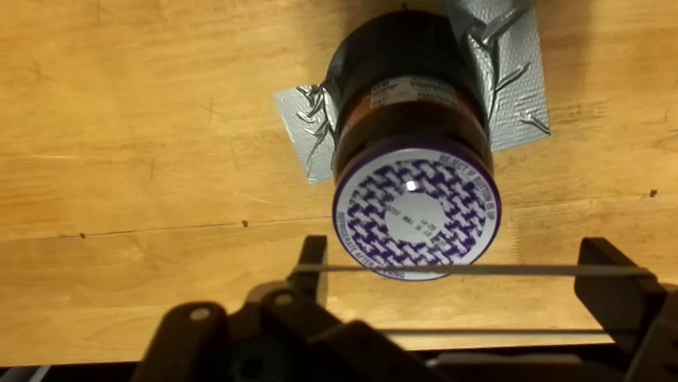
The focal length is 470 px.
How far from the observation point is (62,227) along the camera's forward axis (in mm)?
382

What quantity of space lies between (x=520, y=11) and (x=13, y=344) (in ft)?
1.717

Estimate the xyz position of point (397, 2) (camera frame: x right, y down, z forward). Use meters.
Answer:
(0.034, -0.107, 0.264)

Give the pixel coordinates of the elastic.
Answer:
[548,271]

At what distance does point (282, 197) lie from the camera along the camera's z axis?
345mm

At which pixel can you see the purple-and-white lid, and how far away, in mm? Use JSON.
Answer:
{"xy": [416, 213], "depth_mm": 182}

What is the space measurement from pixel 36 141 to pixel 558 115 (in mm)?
354

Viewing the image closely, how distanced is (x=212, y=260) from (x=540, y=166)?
0.259 m

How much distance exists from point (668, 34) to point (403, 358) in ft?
0.898

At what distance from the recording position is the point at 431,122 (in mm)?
184

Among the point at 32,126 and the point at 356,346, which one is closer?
the point at 356,346

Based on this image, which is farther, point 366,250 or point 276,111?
point 276,111

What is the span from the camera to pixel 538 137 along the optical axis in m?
0.297

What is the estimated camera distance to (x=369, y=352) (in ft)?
0.282

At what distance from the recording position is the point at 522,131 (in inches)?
11.65

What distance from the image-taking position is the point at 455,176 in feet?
0.561

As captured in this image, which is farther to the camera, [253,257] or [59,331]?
[59,331]

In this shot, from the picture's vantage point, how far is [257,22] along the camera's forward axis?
0.917 feet

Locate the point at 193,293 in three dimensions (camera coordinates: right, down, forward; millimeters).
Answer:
(-123, 87, 406)
